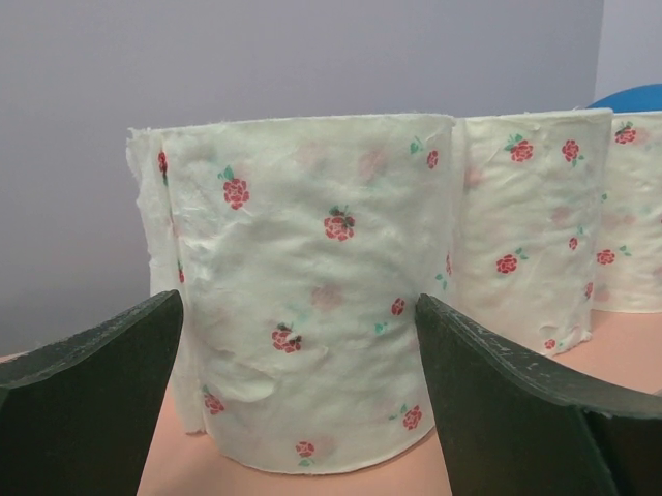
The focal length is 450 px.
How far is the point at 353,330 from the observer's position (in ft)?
0.441

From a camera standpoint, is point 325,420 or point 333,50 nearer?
point 325,420

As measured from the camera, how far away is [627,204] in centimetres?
25.4

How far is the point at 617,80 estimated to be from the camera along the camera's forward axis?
0.551m

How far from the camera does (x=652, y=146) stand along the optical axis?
24.4 cm

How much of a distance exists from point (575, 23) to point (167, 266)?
57.5 cm

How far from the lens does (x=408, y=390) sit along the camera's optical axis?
150mm

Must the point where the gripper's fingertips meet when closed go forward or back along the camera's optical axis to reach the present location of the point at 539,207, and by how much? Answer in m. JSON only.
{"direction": "forward", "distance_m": 0.054}

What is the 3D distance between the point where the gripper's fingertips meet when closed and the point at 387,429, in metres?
0.052

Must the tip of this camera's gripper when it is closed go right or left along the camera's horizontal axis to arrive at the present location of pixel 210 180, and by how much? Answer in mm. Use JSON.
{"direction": "left", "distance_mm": 22}

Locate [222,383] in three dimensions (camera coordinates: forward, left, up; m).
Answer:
(0.142, 0.035, -0.044)

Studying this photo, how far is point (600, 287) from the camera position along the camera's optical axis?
0.884ft

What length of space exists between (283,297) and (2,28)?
0.265 meters

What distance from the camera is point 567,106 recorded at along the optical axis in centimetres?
55.1

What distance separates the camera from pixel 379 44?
1.301ft

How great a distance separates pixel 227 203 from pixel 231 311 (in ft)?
0.107

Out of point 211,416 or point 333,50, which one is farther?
point 333,50

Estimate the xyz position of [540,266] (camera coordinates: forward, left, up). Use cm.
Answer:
(21.1, -9.7, -0.9)

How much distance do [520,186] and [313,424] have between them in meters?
0.135

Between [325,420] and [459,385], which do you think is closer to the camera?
[459,385]

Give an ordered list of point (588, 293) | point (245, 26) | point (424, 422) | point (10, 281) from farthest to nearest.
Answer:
point (245, 26), point (10, 281), point (588, 293), point (424, 422)

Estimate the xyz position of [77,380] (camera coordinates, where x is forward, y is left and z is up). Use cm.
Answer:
(8.1, 4.7, -2.5)

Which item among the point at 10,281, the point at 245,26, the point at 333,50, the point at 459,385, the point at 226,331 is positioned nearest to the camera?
the point at 459,385

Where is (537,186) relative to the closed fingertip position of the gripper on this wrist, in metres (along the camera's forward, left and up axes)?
(0.051, -0.102, 0.046)

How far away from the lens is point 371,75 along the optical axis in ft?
1.311

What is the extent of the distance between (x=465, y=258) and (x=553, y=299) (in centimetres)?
4.7

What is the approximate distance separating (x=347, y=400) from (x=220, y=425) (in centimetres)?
4.5
